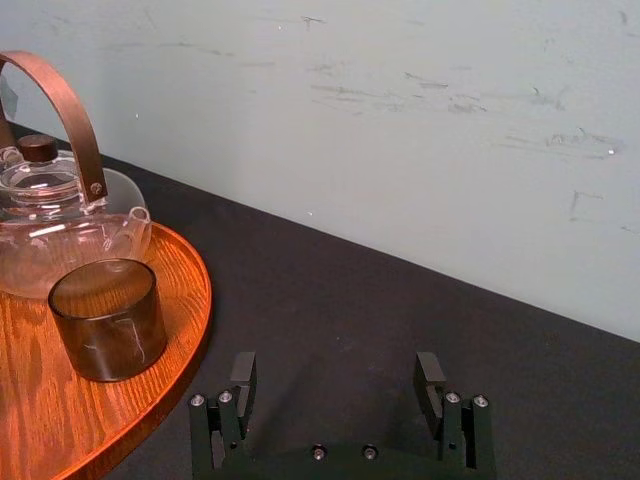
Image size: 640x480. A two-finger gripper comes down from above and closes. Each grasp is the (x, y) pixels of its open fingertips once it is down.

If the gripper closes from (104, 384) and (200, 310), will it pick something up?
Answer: No

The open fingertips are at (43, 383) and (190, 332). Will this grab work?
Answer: No

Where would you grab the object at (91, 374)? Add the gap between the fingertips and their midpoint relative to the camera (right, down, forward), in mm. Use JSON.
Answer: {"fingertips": [[40, 339], [175, 300]], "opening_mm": 87, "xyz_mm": [-148, 52, 277]}

